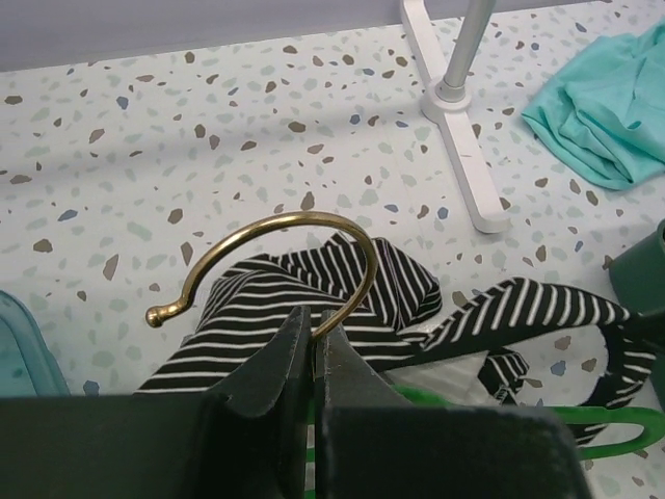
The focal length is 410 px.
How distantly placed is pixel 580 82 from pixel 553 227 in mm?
214

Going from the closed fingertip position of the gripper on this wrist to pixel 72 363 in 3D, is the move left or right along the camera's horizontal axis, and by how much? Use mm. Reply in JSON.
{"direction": "left", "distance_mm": 233}

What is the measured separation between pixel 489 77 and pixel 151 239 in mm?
467

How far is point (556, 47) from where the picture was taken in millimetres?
568

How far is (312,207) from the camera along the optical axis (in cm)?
44.1

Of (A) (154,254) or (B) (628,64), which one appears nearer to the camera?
(A) (154,254)

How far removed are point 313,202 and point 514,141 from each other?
0.863ft

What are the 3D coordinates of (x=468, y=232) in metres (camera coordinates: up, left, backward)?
(0.022, -0.141, -0.441)

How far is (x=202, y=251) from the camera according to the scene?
412 millimetres

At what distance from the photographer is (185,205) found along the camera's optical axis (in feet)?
1.414

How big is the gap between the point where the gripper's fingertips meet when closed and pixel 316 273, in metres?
0.229

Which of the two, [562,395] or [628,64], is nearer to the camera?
[562,395]

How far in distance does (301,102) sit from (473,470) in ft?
1.677

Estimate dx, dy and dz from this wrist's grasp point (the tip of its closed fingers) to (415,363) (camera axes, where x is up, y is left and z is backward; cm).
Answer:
(-4.1, -5.3, -9.0)

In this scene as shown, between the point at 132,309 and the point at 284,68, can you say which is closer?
the point at 132,309

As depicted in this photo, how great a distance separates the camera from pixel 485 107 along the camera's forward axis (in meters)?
0.514

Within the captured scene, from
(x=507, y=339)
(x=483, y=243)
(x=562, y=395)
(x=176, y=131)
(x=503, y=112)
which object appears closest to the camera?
(x=507, y=339)

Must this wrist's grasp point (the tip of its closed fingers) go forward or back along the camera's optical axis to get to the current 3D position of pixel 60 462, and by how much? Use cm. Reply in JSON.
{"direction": "back", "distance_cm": 11.8}

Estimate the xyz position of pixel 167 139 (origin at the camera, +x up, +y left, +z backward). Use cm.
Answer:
(13.0, 19.7, -46.2)

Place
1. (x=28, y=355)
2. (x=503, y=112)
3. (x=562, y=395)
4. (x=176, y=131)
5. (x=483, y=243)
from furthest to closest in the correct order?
(x=503, y=112) > (x=176, y=131) > (x=483, y=243) > (x=562, y=395) > (x=28, y=355)

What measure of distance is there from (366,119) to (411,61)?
11.9 centimetres

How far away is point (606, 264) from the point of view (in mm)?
438

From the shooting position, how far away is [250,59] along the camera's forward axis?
1.701 ft

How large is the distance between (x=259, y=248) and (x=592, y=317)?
29.7 centimetres

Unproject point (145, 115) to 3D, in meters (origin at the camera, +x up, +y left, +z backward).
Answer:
(0.161, 0.228, -0.473)

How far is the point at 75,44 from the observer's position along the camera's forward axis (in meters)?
0.505

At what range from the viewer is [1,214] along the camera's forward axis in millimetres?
413
